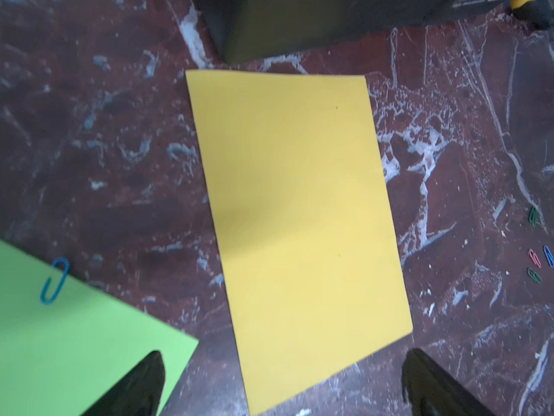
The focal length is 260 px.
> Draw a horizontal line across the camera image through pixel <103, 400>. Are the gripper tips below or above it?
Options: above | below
above
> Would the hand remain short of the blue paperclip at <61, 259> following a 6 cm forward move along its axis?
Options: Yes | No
No
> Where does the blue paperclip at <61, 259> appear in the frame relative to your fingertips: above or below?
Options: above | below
above
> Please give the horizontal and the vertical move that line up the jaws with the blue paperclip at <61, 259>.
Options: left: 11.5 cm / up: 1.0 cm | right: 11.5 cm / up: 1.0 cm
left: 11.5 cm / up: 1.0 cm
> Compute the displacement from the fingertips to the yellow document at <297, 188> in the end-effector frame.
right: 0.9 cm / up: 1.9 cm / forward: 11.4 cm
